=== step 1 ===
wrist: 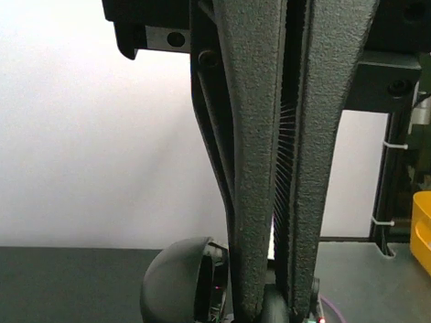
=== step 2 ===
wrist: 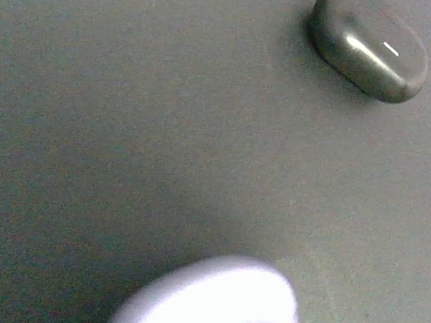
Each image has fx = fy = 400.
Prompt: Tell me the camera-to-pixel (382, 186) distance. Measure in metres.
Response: Depth: 0.177 m.

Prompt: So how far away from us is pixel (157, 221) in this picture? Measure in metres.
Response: Maybe 0.125 m.

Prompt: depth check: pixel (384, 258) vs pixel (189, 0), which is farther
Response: I'd go with pixel (384, 258).

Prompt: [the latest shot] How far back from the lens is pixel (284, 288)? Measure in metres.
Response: 0.126 m.

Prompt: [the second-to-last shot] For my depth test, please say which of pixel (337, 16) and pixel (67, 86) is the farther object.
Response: Probably pixel (67, 86).

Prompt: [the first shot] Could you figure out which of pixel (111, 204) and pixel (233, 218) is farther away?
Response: Farther: pixel (111, 204)

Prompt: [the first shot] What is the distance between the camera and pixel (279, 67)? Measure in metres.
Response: Roughly 0.074 m from the viewpoint.

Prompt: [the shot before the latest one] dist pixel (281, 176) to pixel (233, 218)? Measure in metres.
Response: Around 0.016 m.

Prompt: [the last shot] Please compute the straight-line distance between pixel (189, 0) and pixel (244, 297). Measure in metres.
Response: About 0.100 m, straight-line.

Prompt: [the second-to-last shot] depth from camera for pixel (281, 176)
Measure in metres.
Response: Maybe 0.080 m.

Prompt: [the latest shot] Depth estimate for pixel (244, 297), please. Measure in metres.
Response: 0.111 m or so.

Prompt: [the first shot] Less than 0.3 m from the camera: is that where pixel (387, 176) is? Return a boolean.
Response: false

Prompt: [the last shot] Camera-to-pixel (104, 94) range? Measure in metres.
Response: 0.122 m from the camera.

